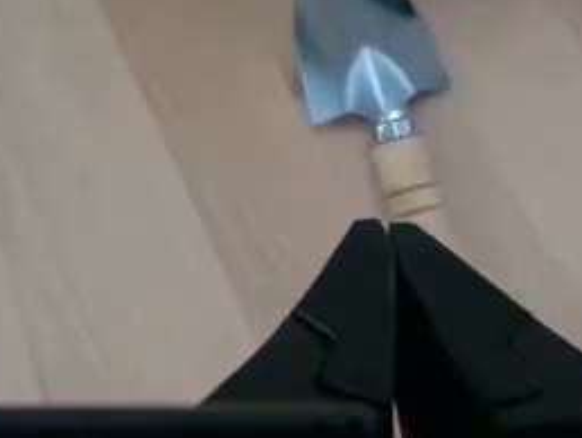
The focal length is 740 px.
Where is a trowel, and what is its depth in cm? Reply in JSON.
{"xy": [368, 64], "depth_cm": 25.2}
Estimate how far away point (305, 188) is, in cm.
24.5
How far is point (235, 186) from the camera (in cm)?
24.7
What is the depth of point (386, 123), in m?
0.244
